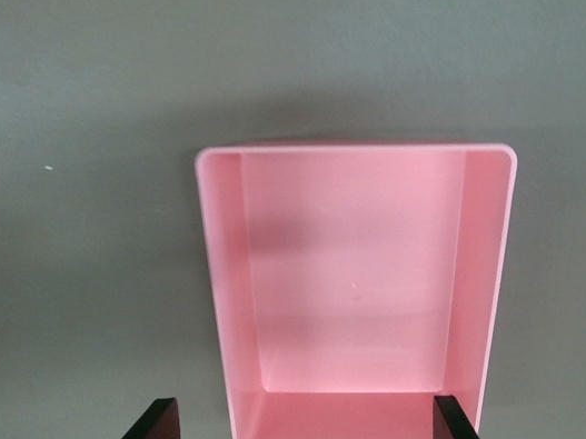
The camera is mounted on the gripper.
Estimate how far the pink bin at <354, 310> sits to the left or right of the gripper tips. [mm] Roughly 35 millimetres right.
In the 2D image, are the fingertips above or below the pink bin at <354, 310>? In the 2D image, the fingertips are below the pink bin at <354, 310>.
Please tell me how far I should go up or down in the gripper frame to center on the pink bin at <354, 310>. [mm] Shift 48 millimetres down.
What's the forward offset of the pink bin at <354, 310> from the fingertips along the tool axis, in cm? Something like 31.1 centimetres.
